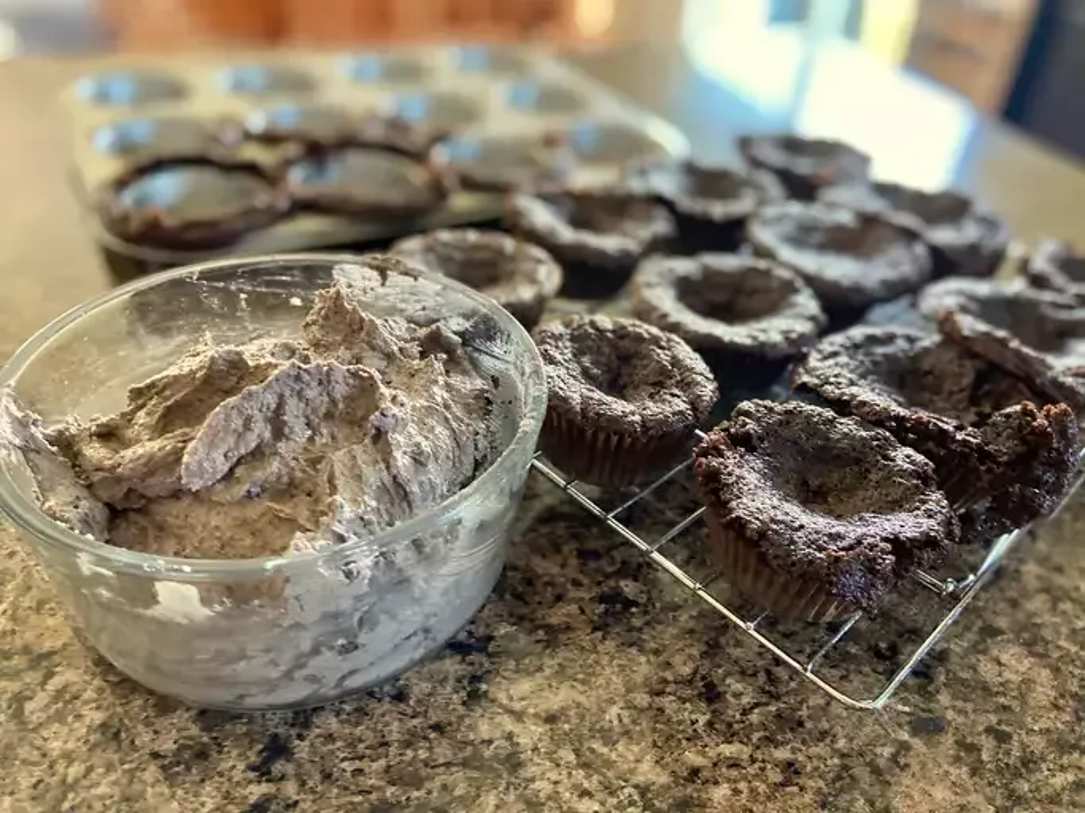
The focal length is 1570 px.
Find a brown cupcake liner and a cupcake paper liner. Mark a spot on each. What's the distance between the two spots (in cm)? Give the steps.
Brown cupcake liner: pixel (610, 453), depth ≈ 54.1 cm
Cupcake paper liner: pixel (771, 580), depth ≈ 49.7 cm
Gap across the image ≈ 6.3 cm
Depth gap = 54.1 − 49.7 = 4.4 cm
Total distance = √(gap across the image² + depth gap²) = √(6.3² + 4.4²) = 7.7 cm
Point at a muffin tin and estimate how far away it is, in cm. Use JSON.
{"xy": [326, 108], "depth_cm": 85.9}
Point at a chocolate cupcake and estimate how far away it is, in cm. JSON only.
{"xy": [818, 508], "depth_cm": 52.0}
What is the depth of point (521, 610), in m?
0.53
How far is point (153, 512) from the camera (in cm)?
47.8
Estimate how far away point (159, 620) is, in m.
0.45
